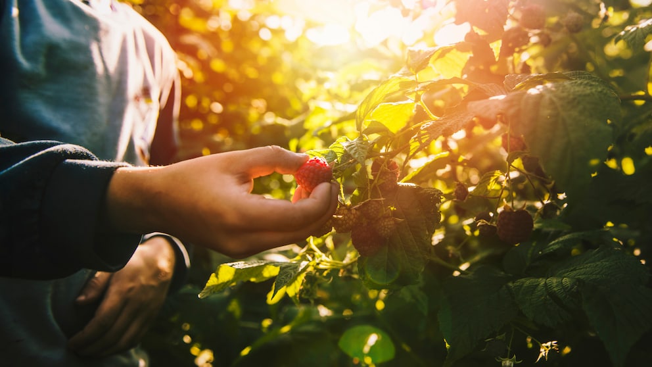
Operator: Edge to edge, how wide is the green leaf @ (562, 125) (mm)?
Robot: 65 mm
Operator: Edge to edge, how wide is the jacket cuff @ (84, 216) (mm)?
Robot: 92 mm
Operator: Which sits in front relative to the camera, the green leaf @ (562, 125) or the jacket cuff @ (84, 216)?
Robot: the green leaf
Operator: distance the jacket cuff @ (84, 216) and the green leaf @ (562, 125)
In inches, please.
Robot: 13.9 in
